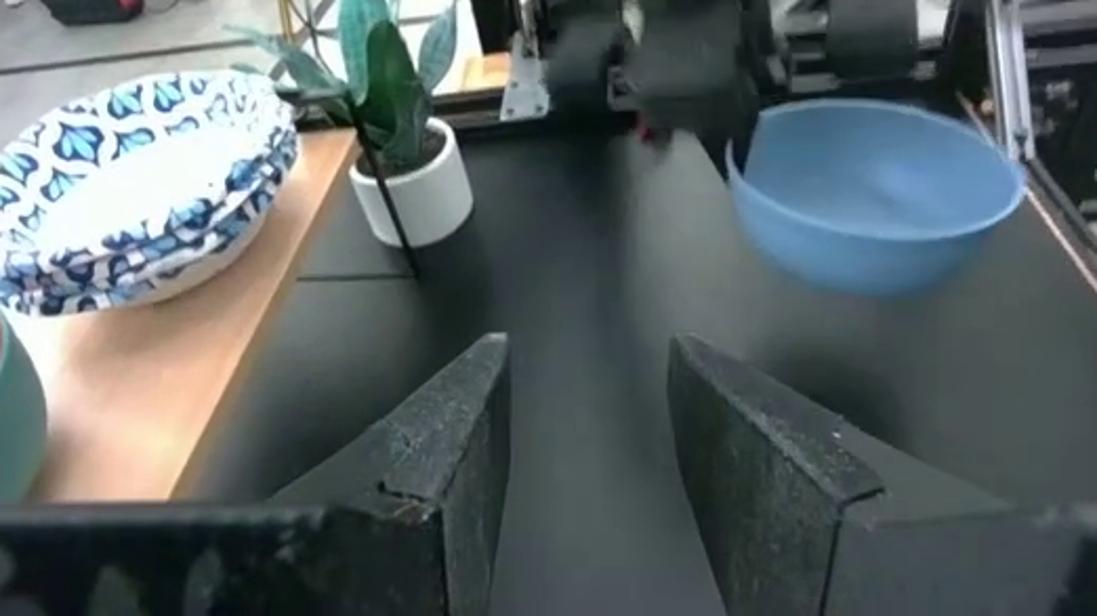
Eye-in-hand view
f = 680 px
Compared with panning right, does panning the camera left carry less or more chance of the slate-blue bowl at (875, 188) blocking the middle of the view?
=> less
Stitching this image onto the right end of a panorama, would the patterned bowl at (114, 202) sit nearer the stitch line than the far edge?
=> yes
